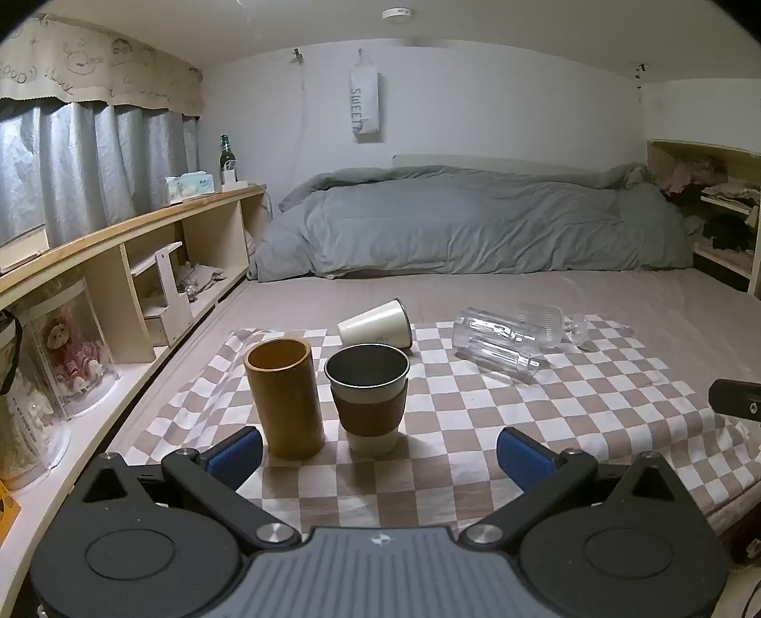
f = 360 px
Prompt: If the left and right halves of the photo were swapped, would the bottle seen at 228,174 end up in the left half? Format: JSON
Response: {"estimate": "no"}

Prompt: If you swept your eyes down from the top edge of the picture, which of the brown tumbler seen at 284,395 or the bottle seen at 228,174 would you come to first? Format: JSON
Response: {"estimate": "the bottle"}

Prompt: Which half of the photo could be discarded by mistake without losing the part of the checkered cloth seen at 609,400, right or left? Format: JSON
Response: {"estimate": "left"}

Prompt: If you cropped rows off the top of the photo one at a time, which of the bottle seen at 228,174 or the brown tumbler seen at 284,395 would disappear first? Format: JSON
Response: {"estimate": "the bottle"}

